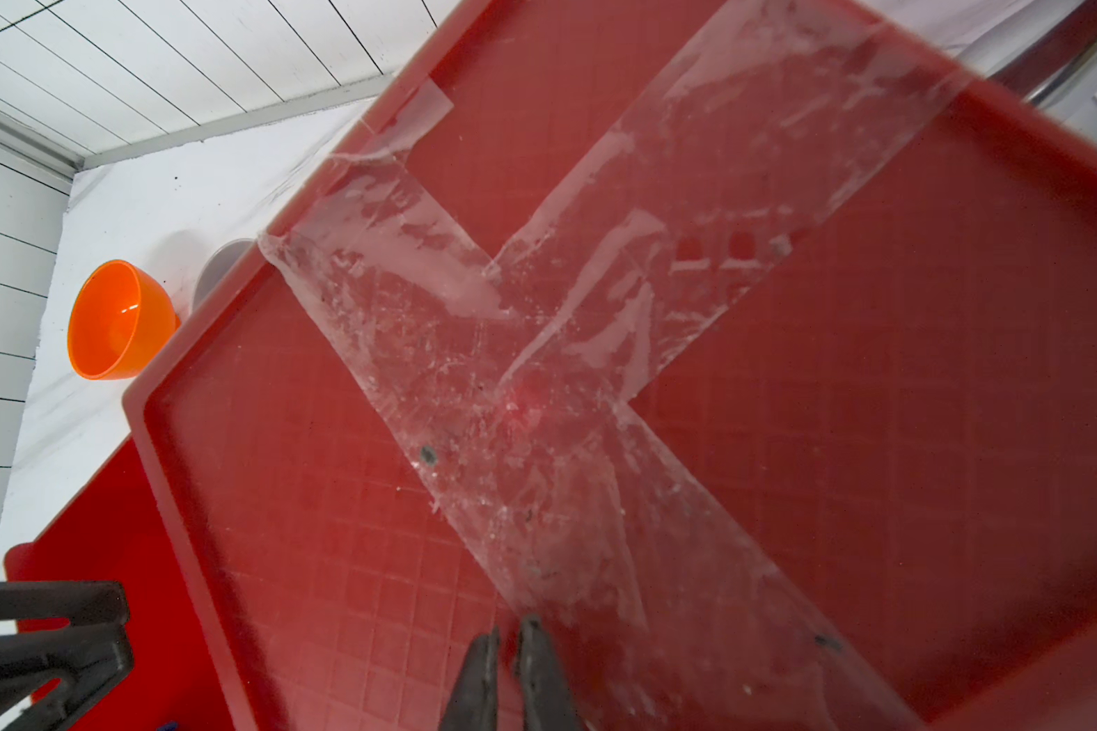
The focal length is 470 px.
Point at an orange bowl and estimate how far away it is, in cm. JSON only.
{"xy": [143, 319], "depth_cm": 43.9}
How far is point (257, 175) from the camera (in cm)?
51.5
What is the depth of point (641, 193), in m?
0.102
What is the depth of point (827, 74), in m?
0.096
